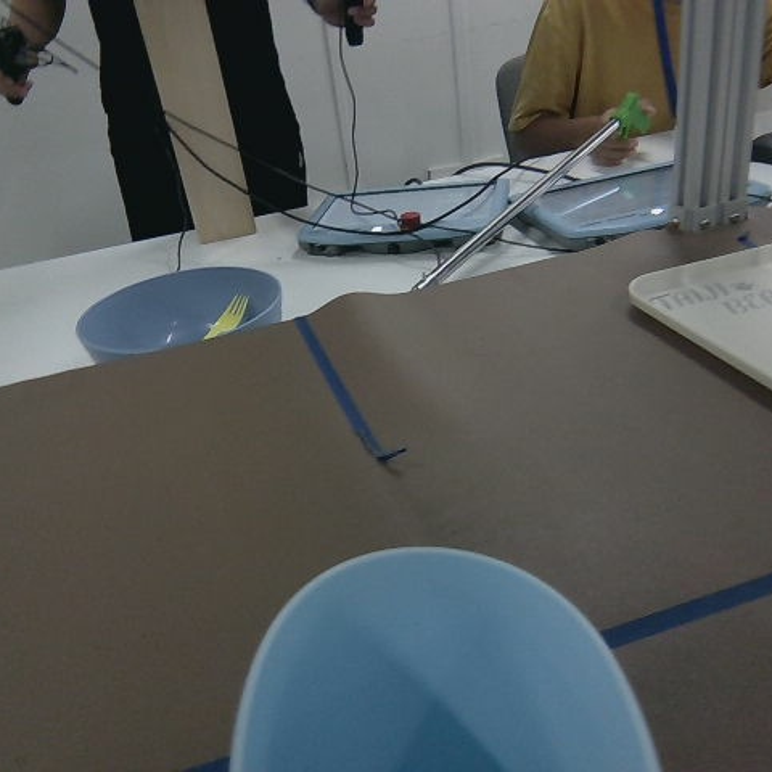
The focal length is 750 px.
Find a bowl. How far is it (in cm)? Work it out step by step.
Location: (166, 312)
Opposite edges: (78, 332), (278, 284)
Size in the image = sqrt((278 - 78)**2 + (332 - 284)**2) = 206 px
Real size ~ 19.5 cm
Depth = focal length * real size / size in the image = 750 * 19.5 / 206 = 71.0 cm
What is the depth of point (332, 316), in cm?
63.1
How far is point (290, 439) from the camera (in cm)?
47.9
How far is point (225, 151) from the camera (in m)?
1.133
